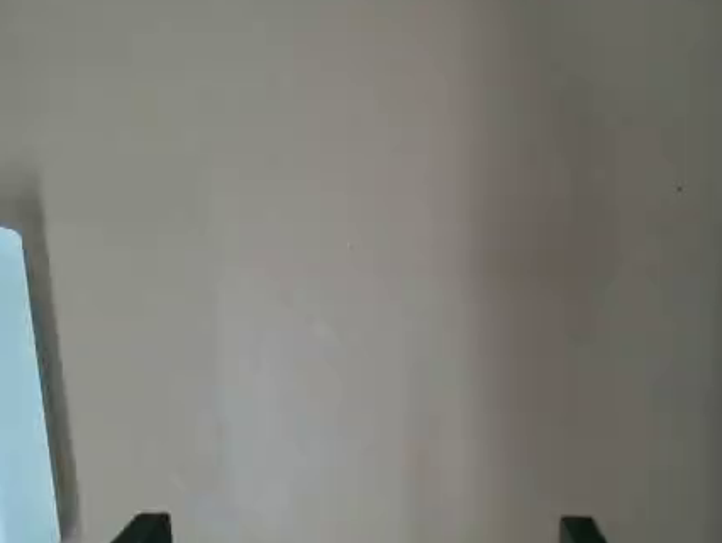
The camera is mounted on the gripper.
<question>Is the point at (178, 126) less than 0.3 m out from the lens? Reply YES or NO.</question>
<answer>NO</answer>
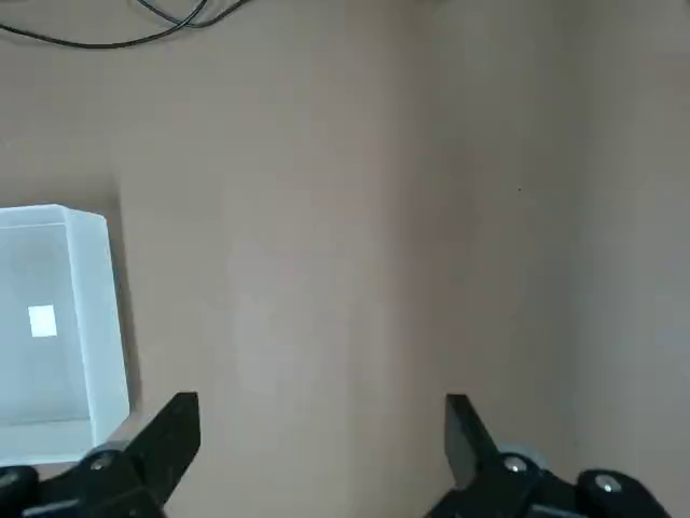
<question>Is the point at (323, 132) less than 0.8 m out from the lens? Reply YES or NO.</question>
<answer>YES</answer>
